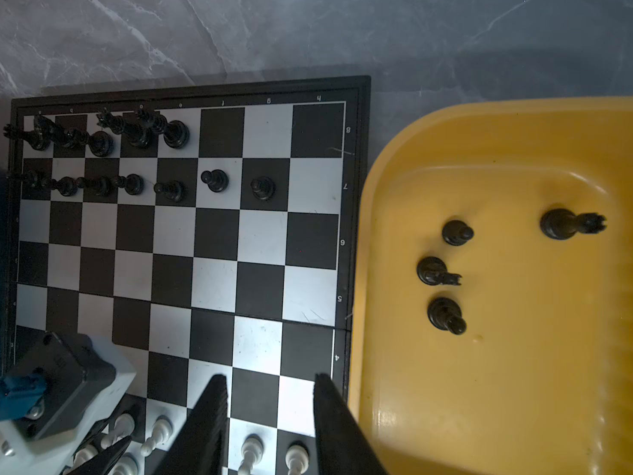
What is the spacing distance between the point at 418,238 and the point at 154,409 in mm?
233

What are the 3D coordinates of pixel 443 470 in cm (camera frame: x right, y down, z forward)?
(8.2, 14.5, 21.7)

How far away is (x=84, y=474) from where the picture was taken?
157 millimetres

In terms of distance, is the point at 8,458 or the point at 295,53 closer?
the point at 8,458

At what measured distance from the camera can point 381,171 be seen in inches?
5.95

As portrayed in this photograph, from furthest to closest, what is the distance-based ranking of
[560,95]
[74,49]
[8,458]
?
[74,49] → [560,95] → [8,458]

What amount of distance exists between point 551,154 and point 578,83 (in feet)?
0.17

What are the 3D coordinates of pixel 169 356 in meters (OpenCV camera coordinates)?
(-0.115, 0.087, 0.213)

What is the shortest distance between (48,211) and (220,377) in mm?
251

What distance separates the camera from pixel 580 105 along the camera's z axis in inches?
5.68

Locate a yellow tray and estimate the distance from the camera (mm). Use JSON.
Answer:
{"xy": [535, 375], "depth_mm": 211}

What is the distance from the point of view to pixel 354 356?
0.16 m

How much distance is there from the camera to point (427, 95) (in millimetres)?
213

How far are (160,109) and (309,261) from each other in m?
0.16

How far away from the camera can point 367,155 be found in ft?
0.65

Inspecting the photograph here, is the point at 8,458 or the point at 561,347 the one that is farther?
the point at 561,347

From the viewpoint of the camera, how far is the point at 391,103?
21.5cm

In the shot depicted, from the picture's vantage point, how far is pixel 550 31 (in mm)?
206
